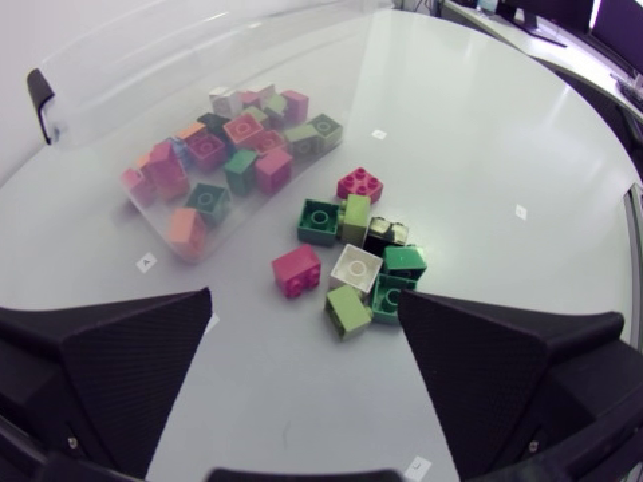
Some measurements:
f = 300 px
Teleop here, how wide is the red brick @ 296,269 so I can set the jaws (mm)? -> Roughly 35 millimetres
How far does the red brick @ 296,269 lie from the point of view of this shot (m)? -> Roughly 0.214 metres
